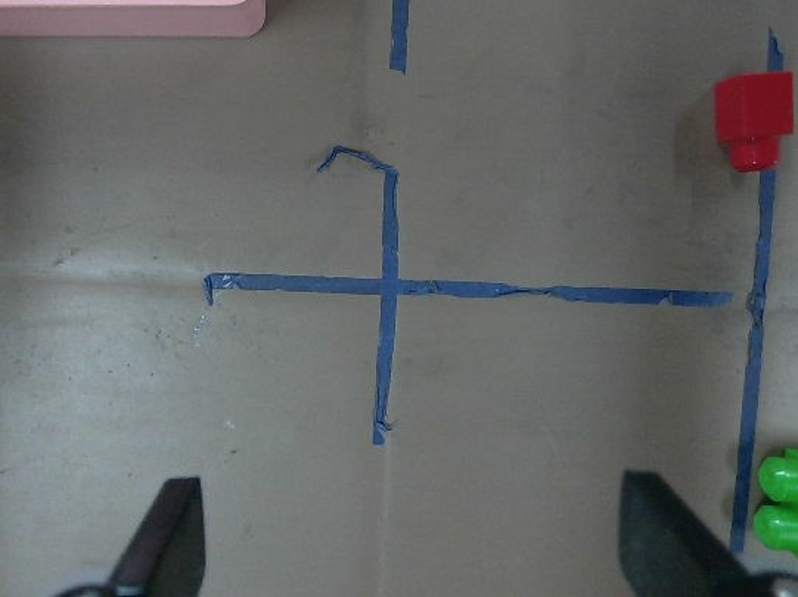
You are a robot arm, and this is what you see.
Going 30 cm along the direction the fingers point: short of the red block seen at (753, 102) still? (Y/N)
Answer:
N.
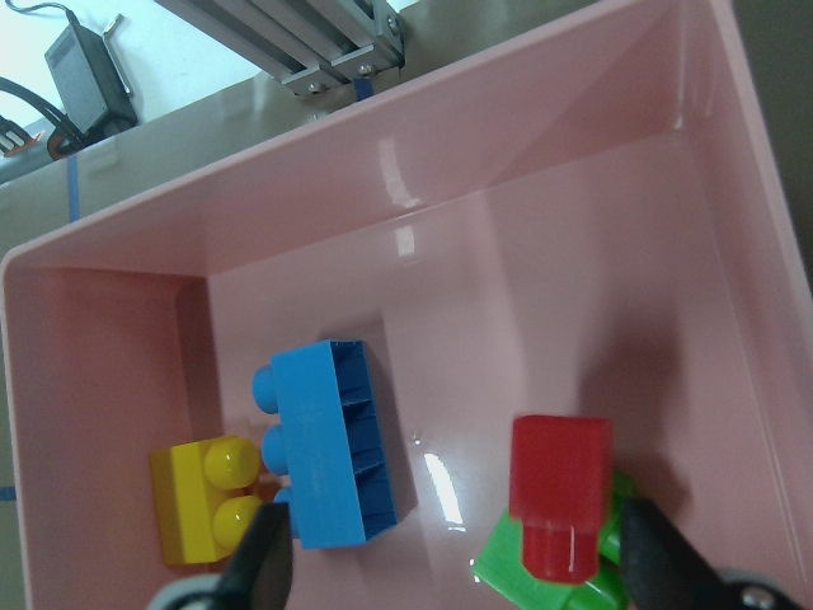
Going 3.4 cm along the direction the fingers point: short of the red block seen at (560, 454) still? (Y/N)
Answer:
Y.
